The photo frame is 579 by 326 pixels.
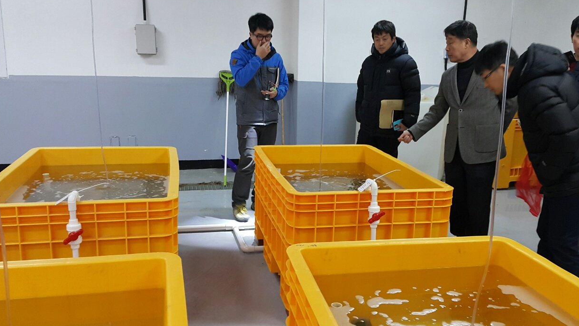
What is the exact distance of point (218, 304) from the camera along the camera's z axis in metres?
2.09

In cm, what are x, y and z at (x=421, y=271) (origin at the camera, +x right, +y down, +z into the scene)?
(38, 31, 130)

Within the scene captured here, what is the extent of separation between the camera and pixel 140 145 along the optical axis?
466cm

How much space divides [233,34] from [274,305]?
10.6 ft

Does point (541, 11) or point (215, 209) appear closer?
point (215, 209)

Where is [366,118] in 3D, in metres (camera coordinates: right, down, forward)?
(0.52, -0.30, 3.05)

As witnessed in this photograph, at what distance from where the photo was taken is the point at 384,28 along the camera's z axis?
2761 millimetres

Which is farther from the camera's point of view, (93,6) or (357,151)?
(93,6)

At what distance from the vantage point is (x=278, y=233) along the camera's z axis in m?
1.96

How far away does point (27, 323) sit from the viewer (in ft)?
3.49

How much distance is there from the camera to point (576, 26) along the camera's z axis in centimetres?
237

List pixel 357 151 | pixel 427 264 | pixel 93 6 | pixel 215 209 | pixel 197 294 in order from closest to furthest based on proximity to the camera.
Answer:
1. pixel 427 264
2. pixel 197 294
3. pixel 357 151
4. pixel 215 209
5. pixel 93 6

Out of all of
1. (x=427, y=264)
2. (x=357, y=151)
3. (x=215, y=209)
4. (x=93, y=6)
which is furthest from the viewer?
(x=93, y=6)

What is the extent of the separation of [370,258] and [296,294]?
10.9 inches

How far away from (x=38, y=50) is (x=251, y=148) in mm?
2477

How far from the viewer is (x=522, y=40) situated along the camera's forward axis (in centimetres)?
464

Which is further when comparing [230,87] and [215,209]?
[230,87]

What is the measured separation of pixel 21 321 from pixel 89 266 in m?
0.19

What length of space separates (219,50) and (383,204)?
338 centimetres

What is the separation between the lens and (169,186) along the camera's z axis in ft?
5.52

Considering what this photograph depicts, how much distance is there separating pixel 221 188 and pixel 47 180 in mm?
2018

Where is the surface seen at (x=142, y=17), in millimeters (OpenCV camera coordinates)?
(-1392, -1378, 4407)

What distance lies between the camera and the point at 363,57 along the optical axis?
4.61m
